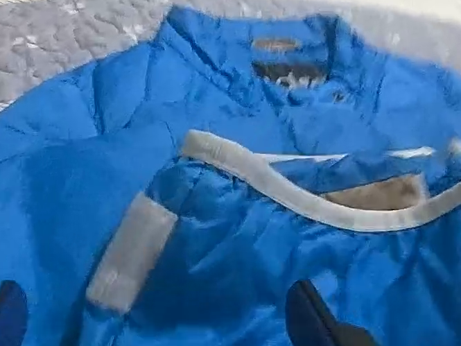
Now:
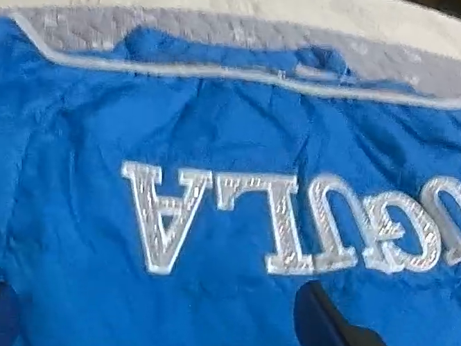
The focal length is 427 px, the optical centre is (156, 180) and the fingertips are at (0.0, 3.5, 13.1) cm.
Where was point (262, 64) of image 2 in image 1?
[281, 35]
